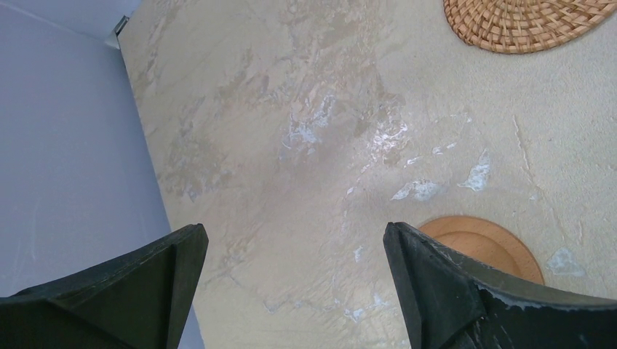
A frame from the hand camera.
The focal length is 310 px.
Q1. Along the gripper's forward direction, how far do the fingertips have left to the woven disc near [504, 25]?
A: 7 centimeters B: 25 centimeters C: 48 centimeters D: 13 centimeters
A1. D

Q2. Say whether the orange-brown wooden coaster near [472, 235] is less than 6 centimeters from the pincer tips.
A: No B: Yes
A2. A

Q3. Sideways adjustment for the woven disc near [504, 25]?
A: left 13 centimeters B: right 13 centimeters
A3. B

